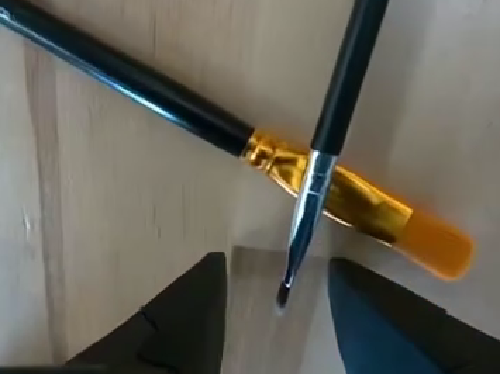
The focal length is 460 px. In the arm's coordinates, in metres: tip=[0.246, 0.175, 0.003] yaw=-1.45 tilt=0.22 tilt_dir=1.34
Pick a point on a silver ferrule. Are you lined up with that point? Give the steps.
Silver ferrule: at (310, 203)
Spot straight below the gripper: (280, 273)
Gap right in the picture ≈ 0.007 m
Gap up in the picture ≈ 0.020 m
Picture right, in the arm's axes = (cos(yaw), sin(yaw)) = (cos(-1.45), sin(-1.45)) = (0.121, -0.993)
Picture up, in the arm's axes = (-sin(yaw), cos(yaw)) = (0.993, 0.121)
Move = gap right × picture right + gap up × picture up = 0.007 × (0.121, -0.993) + 0.020 × (0.993, 0.121) = (0.021, -0.005) m
Goal = tip + move = (0.246, 0.175) + (0.021, -0.005) = (0.267, 0.170) m
Distance to move = √(0.021² + (-0.005)²) = 0.022 m
Lined up (within 0.02 m)? 0.022 ≥ 0.02, so no
